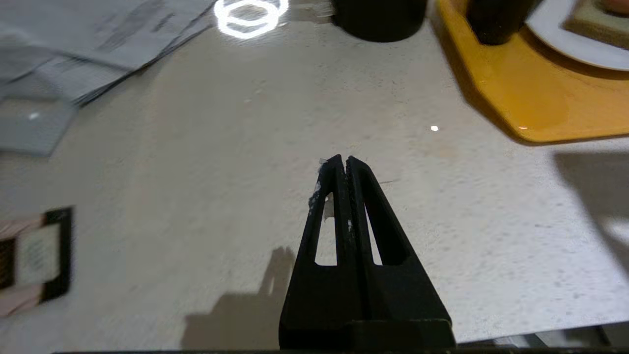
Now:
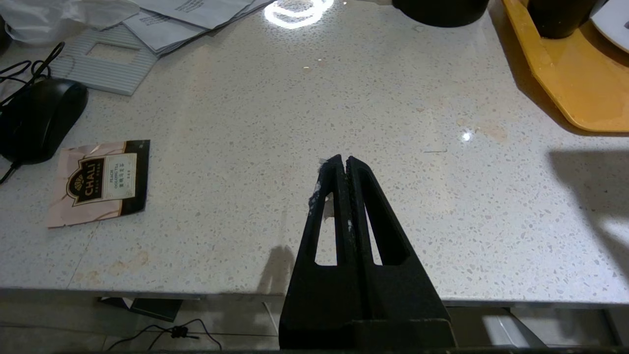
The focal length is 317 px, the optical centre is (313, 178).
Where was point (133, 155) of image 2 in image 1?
[53, 228]
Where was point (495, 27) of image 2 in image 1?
[436, 37]
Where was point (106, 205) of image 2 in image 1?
[22, 293]
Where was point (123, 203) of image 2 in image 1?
[44, 287]
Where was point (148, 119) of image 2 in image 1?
[70, 181]
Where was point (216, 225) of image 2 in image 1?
[154, 300]
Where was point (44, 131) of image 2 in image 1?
out of view
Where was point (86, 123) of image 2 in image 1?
out of view
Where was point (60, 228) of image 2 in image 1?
out of view
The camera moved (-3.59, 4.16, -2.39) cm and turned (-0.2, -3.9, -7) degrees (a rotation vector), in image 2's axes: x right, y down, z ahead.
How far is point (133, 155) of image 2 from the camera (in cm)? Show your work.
In image 1: (53, 228)
Lens distortion: small
Without the rotation = (53, 228) rotated by (0.2, 3.9, 7) degrees = (84, 195)
Shift in x = 84 - 133 = -49 px
Pixels from centre = 84 - 313 = -229 px
Depth = (focal length · move right - pixels from centre · move ahead) / shift = (317 · (-3.59) - (-229) · (-2.39)) / (-49) = (-1138.03 - 547.31) / (-49) = -1685.34 / (-49) = 34.4 cm
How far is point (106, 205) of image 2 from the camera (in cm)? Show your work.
In image 1: (22, 293)
Lens distortion: small
Without the rotation = (22, 293) rotated by (0.2, 3.9, 7) degrees = (49, 252)
Shift in x = 49 - 106 = -57 px
Pixels from centre = 49 - 313 = -264 px
Depth = (focal length · move right - pixels from centre · move ahead) / shift = (317 · (-3.59) - (-264) · (-2.39)) / (-57) = (-1138.03 - 630.96) / (-57) = -1768.99 / (-57) = 31.0 cm
